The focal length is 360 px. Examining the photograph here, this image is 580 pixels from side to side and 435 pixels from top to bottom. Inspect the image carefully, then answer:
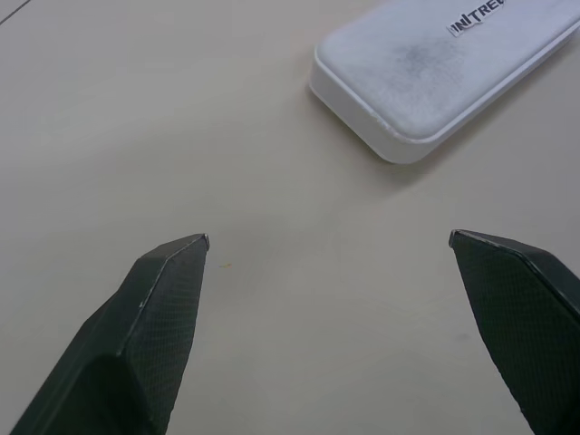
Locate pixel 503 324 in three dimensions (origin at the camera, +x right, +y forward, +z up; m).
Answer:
(0.047, 0.077, -0.023)

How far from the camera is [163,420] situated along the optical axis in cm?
6.7

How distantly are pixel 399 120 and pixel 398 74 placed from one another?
0.089ft

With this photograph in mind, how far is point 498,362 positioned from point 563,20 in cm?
21.4

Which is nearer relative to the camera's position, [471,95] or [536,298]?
[536,298]

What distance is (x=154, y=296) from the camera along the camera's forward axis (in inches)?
2.55

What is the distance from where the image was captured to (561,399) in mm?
63

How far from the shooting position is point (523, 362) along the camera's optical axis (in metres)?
0.071

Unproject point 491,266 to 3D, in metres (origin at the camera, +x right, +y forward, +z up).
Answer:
(0.046, 0.082, -0.011)

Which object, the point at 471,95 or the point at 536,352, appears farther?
the point at 471,95

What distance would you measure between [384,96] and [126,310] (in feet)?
0.507

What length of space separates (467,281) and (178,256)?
0.073 metres

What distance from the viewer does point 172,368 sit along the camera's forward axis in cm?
7.2

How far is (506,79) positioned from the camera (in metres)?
0.183

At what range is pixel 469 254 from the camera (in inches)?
3.62

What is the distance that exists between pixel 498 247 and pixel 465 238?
15 mm

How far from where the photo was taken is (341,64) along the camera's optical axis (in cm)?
18.2

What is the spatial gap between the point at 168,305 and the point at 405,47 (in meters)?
0.177

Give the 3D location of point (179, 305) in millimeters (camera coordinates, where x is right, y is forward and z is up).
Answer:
(-24, 77, -19)

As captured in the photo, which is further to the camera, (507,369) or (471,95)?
(471,95)

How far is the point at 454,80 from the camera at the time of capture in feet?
0.582
